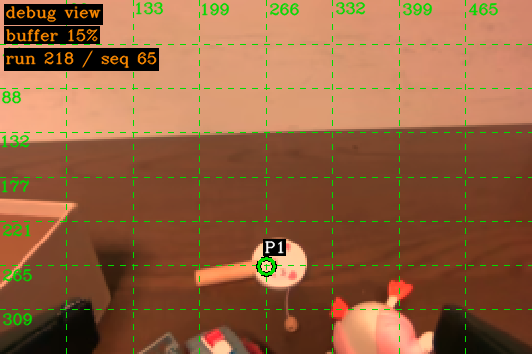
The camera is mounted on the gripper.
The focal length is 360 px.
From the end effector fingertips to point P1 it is twenty-three centimetres.
